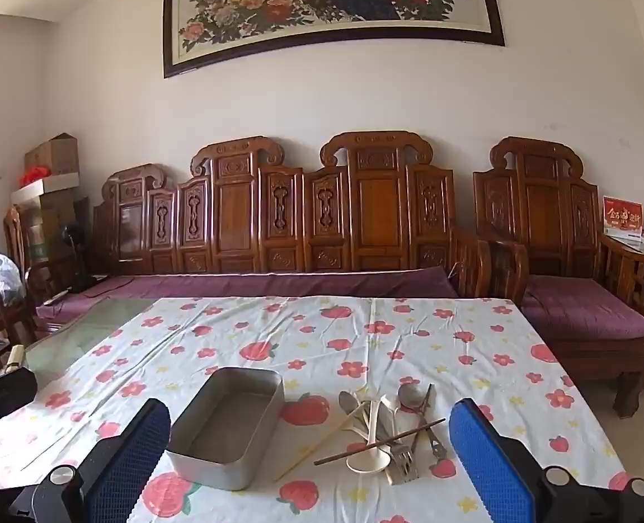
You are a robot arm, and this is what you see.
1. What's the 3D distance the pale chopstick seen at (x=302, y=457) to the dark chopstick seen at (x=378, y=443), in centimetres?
Approx. 10.3cm.
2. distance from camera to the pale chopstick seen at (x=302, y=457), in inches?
Approx. 15.8in.
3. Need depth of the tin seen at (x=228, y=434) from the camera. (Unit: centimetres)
Approx. 45.1cm.
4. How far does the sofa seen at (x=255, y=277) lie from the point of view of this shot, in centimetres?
Approx. 155.3cm.
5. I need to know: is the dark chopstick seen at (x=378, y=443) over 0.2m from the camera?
Yes.
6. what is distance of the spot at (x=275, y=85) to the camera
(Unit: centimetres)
Approx. 157.8cm.
